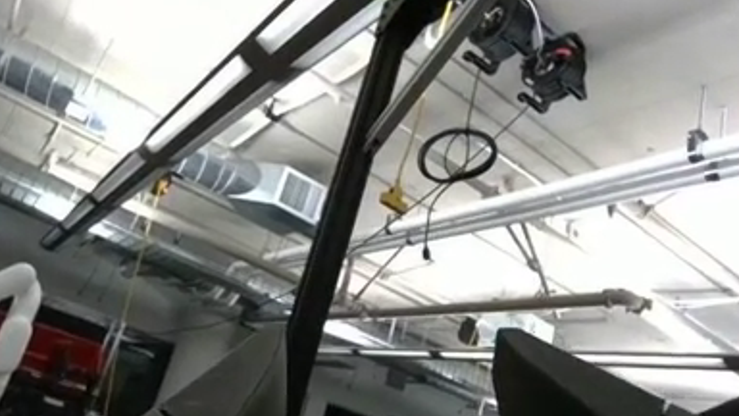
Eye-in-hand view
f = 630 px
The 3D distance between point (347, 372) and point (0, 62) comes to 3.6 m.
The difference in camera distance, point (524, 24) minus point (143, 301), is -2.9 m.
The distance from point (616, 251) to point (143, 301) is 3.8 m.
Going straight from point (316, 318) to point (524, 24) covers 2.0 m.
